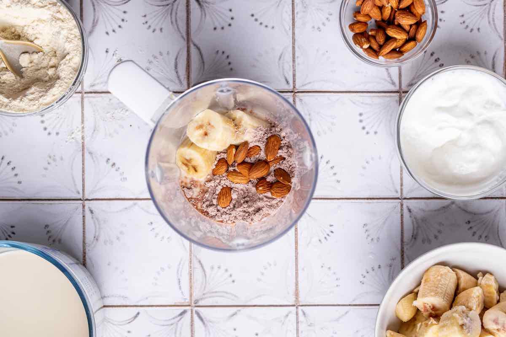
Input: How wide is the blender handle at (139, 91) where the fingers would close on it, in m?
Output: I'd estimate 0.032 meters.
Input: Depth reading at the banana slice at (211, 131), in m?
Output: Looks like 0.519 meters.
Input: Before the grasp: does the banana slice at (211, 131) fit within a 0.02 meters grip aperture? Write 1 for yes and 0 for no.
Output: 0
